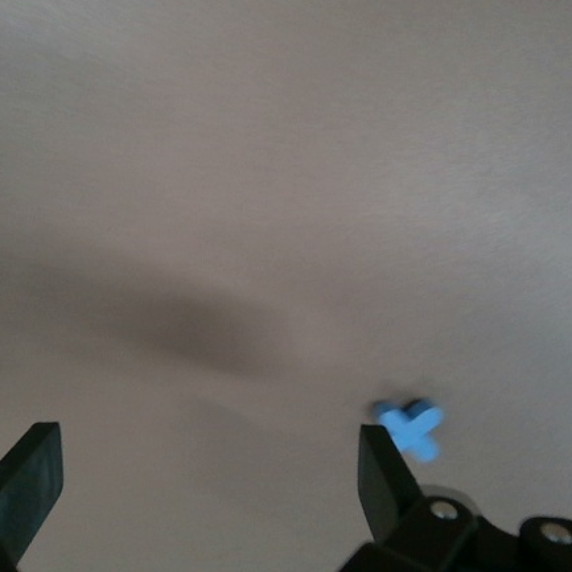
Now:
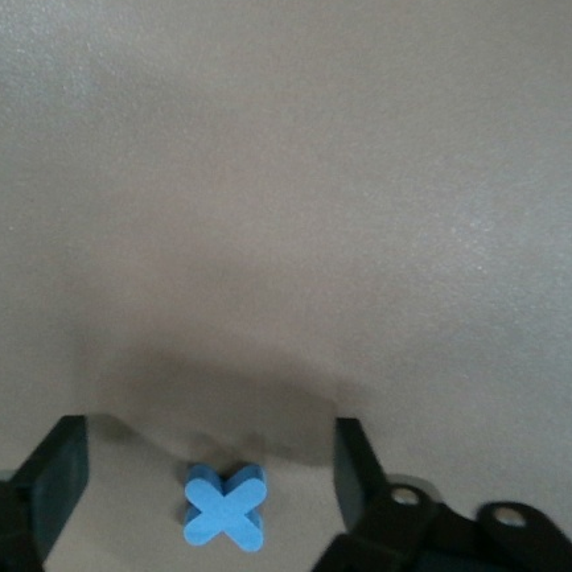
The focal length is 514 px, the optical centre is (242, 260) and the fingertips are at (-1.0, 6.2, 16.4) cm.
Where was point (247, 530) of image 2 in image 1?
[426, 445]
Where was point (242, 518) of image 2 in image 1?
[422, 437]
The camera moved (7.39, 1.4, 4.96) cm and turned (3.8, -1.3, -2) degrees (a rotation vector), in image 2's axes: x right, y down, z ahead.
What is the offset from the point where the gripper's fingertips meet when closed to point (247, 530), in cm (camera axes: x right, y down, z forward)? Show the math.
In image 1: (426, 445)
Lens distortion: small
Without the rotation = (426, 445) rotated by (-3.8, 1.3, 2) degrees = (437, 493)
Disparity in x = 437 - 247 = 190 px
Pixels from centre = 437 - 242 = 195 px
Depth = (focal length × move right - pixels from centre × move ahead) / disparity = (514 × 7.39 - 195 × 4.96) / 190 = (3798.46 - 967.2) / 190 = 2831.26 / 190 = 14.9 cm
Right of the camera = (x - centre x) × depth / focal length = (247 - 242) × 14.9 / 514 = 0.1 cm
Down from the camera = (y - centre y) × depth / focal length = (530 - 260) × 14.9 / 514 = 7.8 cm
From the fingertips = (right, down, depth) - fingertips = (0.1, 7.8, 14.9) - (-1.0, 6.2, 16.4) = (1.1, 1.6, -1.5) cm
Would the fingertips close on that exact spot? maybe
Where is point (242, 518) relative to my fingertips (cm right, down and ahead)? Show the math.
In image 1: (422, 437)
Lens distortion: small
Without the rotation = (422, 437) rotated by (-3.8, 1.3, 2) degrees = (433, 484)
Disparity in x = 433 - 242 = 191 px
Pixels from centre = 433 - 242 = 191 px
Depth = (focal length × move right - pixels from centre × move ahead) / disparity = (514 × 7.39 - 191 × 4.96) / 191 = (3798.46 - 947.36) / 191 = 2851.1 / 191 = 14.9 cm
Right of the camera = (x - centre x) × depth / focal length = (242 - 242) × 14.9 / 514 = 0.0 cm
Down from the camera = (y - centre y) × depth / focal length = (518 - 260) × 14.9 / 514 = 7.5 cm
From the fingertips = (right, down, depth) - fingertips = (0.0, 7.5, 14.9) - (-1.0, 6.2, 16.4) = (1.0, 1.3, -1.5) cm
Would the fingertips close on that exact spot? maybe
